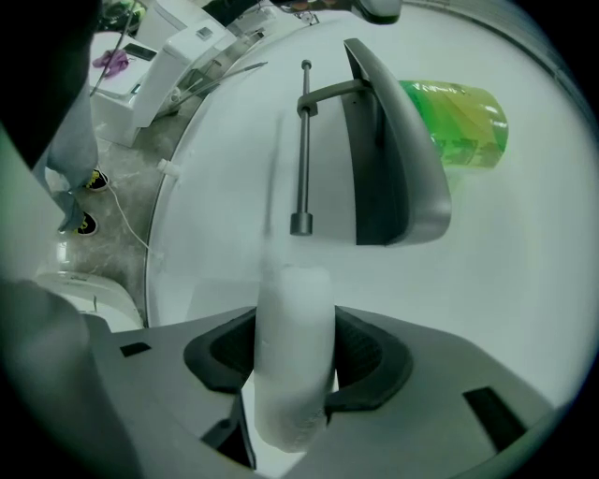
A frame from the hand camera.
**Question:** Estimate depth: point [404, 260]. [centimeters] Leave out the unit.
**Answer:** 12.7

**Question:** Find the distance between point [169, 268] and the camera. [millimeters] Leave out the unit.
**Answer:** 344

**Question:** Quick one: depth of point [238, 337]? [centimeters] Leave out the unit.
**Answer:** 7.3

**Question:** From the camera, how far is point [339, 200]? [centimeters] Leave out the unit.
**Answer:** 16.7

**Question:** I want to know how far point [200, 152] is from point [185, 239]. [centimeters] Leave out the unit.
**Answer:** 30.7

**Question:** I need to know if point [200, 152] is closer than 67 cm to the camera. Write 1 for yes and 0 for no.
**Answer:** 1

